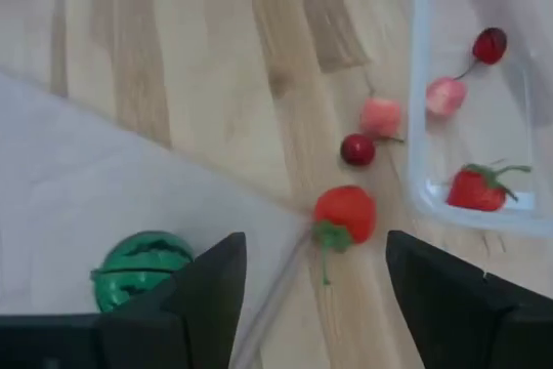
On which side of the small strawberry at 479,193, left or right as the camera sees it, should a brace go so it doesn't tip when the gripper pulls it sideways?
left

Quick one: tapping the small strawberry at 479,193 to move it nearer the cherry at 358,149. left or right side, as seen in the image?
right

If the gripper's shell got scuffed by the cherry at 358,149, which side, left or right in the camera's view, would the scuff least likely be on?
left

